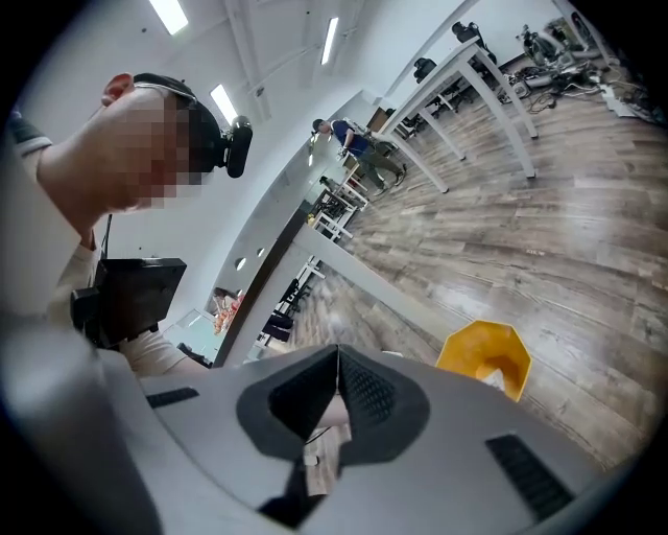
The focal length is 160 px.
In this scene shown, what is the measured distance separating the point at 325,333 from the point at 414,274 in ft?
3.580

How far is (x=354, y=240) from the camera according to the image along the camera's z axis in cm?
268.9

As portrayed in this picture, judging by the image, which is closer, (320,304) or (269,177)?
(320,304)

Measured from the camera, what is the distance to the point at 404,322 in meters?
0.876

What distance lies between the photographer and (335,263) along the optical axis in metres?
0.372

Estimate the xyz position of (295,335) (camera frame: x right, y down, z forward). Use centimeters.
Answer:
(-65.0, 105.9, 233.6)

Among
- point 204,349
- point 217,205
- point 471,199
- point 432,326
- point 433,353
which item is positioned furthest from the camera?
point 217,205

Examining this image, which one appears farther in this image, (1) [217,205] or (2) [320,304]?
(1) [217,205]

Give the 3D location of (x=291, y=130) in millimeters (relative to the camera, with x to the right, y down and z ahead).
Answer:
(-1223, -3732, 3358)

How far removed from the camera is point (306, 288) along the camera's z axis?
354.5 centimetres

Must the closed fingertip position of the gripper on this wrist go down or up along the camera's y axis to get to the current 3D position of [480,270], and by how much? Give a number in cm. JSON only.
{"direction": "up", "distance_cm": 4.6}

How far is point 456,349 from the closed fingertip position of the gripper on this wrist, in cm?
47.3

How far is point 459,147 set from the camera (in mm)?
1269

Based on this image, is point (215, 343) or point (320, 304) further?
point (215, 343)

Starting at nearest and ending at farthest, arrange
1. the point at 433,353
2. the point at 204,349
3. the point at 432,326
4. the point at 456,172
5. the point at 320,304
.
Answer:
the point at 432,326 → the point at 433,353 → the point at 456,172 → the point at 320,304 → the point at 204,349

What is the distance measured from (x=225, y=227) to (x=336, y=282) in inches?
134.73

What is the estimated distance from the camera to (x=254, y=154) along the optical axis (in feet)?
10.801

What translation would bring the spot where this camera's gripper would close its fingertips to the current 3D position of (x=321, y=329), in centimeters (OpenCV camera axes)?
(-16.5, 63.9, 161.4)

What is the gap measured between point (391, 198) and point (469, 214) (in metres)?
1.656

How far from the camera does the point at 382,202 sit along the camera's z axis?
8.436ft

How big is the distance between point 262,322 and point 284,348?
8.354 feet

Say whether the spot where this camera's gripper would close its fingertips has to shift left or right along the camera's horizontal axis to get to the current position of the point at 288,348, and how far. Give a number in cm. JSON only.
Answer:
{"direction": "left", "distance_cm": 75.7}

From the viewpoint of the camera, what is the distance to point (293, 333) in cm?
246.9

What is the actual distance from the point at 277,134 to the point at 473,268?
5.004 meters

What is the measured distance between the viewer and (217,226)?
346.7 cm

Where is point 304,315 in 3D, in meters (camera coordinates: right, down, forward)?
(-0.555, 0.782, 2.576)

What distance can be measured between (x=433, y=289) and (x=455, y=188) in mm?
960
